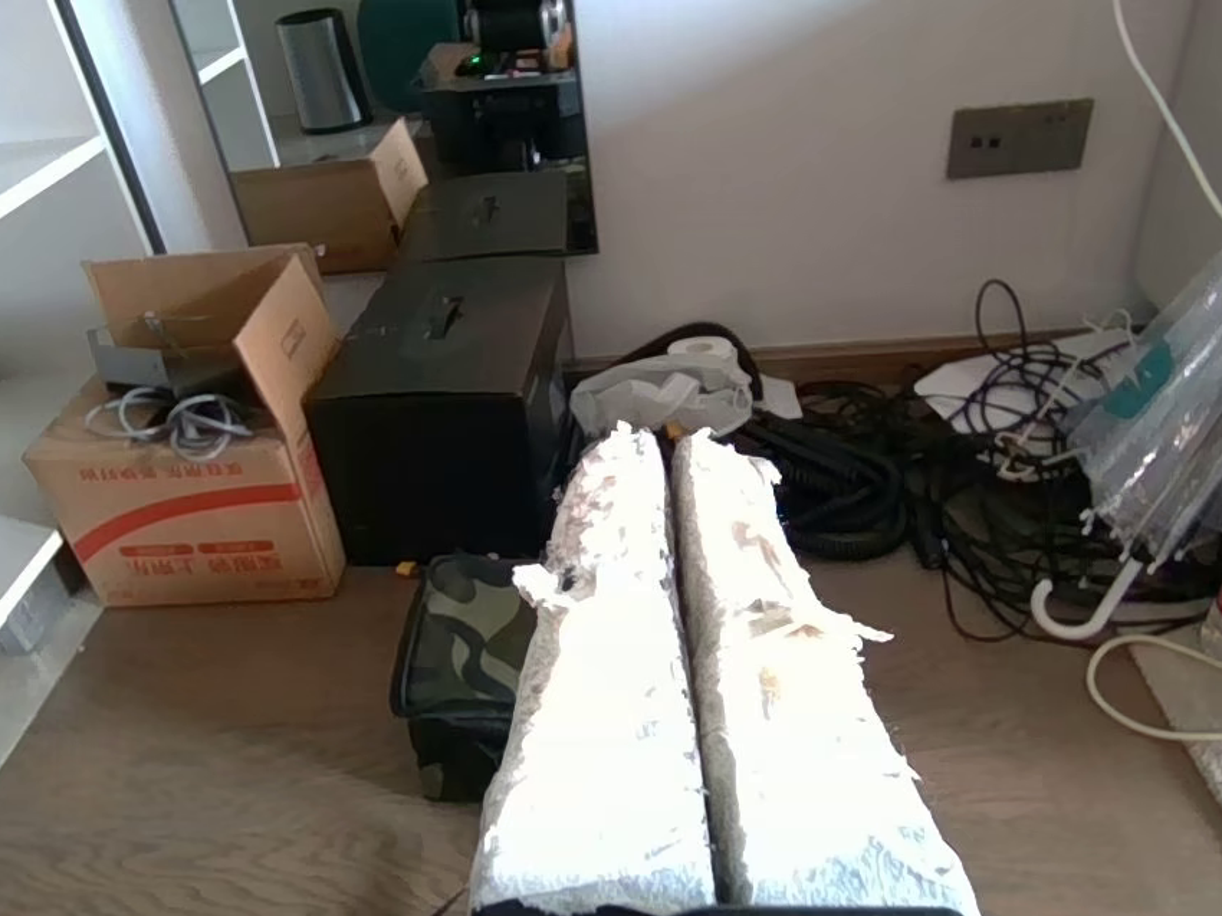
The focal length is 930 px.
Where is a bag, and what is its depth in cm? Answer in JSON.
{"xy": [462, 649], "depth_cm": 82.4}
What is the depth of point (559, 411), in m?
1.205
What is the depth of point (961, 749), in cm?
89.3
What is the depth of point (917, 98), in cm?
119.3
